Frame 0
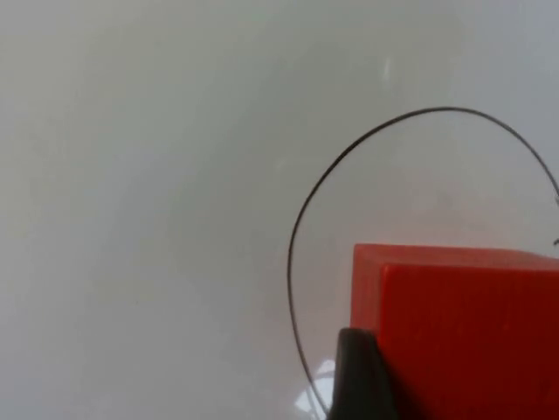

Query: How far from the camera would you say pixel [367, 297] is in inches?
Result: About 4.8 in.
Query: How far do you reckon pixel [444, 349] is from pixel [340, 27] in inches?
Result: About 3.7 in.
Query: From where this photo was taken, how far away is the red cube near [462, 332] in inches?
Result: About 4.2 in.
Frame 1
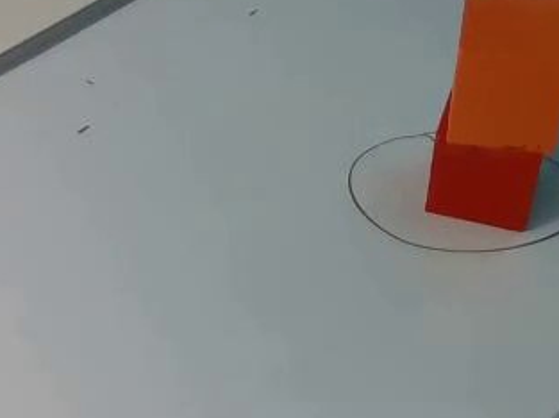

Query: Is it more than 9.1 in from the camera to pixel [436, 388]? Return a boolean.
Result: True
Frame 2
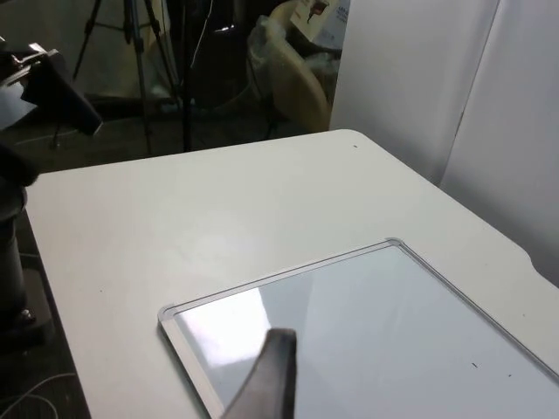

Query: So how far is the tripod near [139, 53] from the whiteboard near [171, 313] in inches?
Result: About 68.1 in.
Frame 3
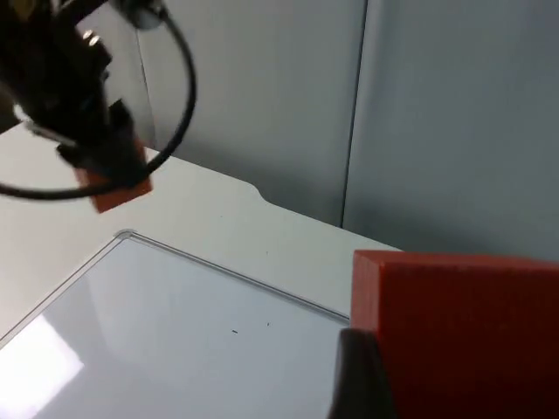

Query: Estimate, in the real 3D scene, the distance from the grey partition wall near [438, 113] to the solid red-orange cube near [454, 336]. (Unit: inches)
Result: About 24.4 in.
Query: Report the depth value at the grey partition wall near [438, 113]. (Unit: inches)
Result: About 26.9 in.
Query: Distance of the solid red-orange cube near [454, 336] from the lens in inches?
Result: About 4.2 in.
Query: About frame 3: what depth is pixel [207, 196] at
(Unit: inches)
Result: About 33.4 in.
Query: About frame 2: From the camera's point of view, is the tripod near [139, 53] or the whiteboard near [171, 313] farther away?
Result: The tripod.
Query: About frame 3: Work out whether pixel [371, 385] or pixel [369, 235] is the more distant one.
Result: Pixel [369, 235].
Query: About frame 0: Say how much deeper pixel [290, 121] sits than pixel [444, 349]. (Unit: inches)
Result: About 1.9 in.
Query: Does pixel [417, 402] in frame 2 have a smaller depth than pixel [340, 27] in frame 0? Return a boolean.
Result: False
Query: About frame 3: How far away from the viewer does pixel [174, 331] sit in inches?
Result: About 25.1 in.
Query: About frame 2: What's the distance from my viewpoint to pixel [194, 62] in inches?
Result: About 119.0 in.
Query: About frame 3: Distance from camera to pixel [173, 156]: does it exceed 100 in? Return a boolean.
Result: False
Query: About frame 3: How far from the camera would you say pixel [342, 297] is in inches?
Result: About 27.2 in.
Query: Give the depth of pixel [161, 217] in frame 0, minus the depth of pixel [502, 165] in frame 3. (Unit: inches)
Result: -20.6 in.
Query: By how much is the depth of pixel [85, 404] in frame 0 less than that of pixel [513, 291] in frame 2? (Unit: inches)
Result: 24.1 in.
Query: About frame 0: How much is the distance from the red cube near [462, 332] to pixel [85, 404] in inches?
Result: About 4.6 in.
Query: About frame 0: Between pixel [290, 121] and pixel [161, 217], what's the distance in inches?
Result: About 1.9 in.
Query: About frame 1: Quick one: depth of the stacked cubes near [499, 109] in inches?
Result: About 19.0 in.
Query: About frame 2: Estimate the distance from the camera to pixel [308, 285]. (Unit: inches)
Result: About 28.4 in.
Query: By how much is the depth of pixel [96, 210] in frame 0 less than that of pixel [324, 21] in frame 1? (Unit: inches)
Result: 19.7 in.
